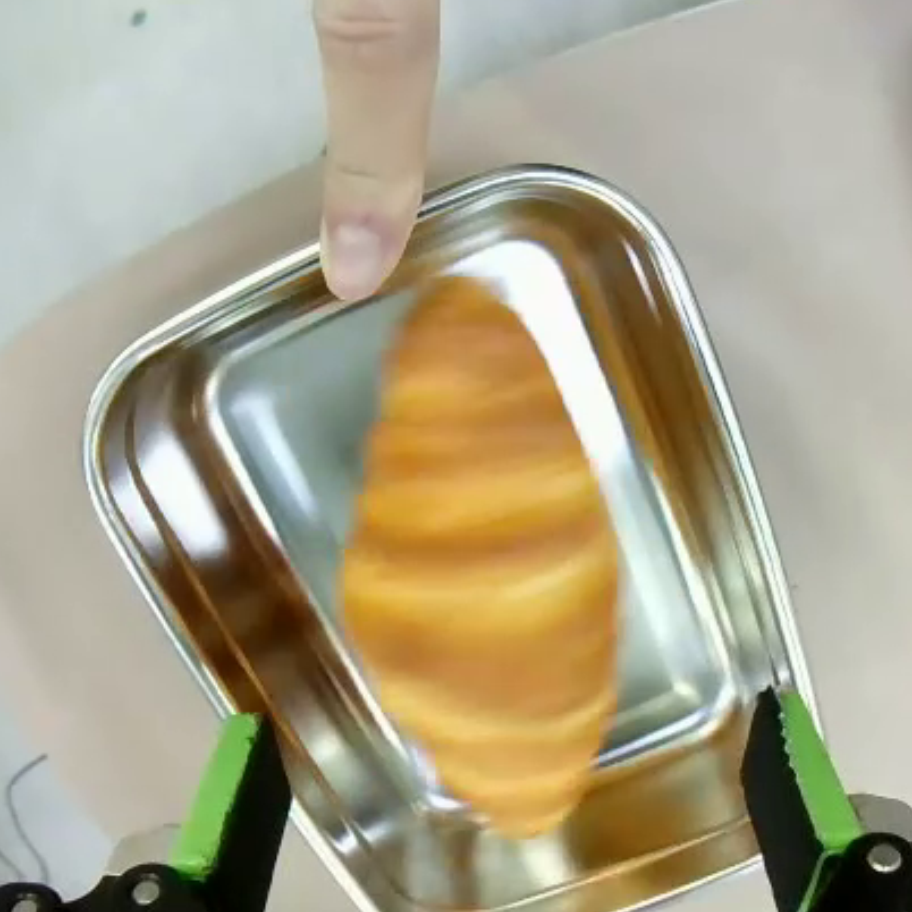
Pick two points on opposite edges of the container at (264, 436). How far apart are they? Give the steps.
True size ≈ 12.7 cm
Edge pixels: (192, 668), (756, 480)
Size in pixels = √((756 − 192)² + (668 − 480)²) = 595 px
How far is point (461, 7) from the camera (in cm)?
80.8
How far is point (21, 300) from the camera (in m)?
1.079
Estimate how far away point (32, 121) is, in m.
0.986
